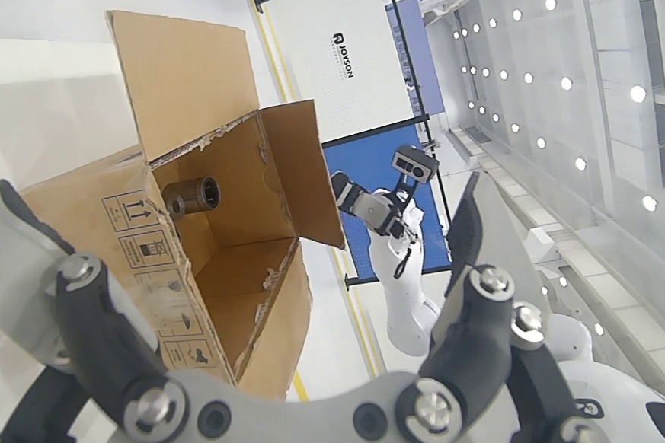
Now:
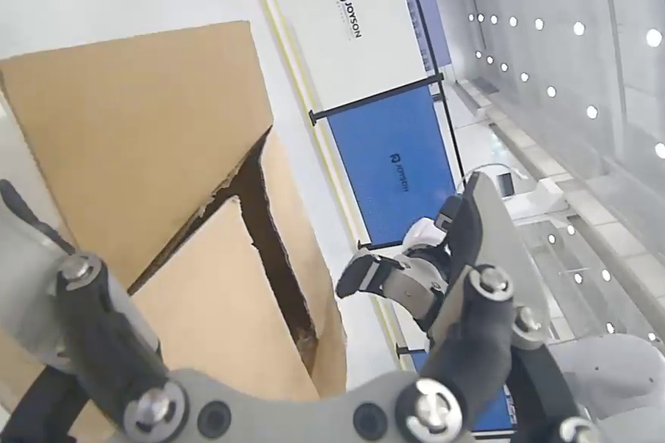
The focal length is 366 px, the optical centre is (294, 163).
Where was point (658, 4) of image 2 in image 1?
[642, 62]
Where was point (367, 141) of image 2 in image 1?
[358, 176]
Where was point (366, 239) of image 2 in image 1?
[353, 273]
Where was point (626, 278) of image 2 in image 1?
[618, 331]
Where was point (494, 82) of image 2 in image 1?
[486, 132]
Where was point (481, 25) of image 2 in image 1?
[473, 77]
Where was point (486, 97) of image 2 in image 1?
[478, 146]
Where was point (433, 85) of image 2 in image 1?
[420, 125]
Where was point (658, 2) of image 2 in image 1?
[642, 61]
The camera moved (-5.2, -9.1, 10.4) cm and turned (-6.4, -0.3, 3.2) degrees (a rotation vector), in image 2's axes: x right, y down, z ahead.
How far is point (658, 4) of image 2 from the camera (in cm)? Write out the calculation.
In image 1: (642, 62)
Lens distortion: too large to triangulate
Estimated depth ~ 379.2 cm
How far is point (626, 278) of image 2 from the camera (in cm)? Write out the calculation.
In image 1: (618, 331)
Lens distortion: too large to triangulate
Estimated depth ~ 455.9 cm
